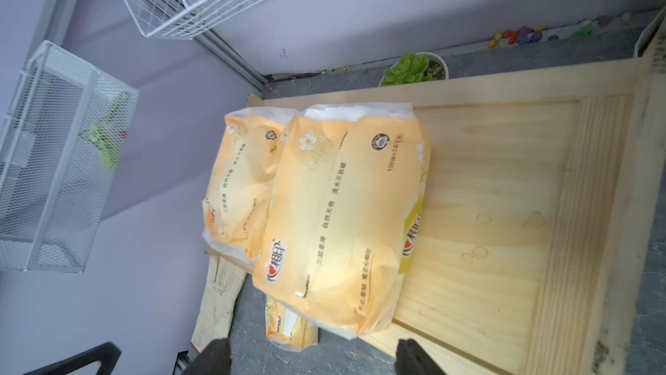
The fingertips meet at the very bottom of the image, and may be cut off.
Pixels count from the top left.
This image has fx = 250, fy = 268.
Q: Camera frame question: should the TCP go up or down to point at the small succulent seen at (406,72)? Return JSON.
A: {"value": "up"}
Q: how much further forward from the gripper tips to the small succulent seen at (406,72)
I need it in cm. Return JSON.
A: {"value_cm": 29}
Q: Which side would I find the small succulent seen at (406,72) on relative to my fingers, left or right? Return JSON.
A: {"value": "right"}
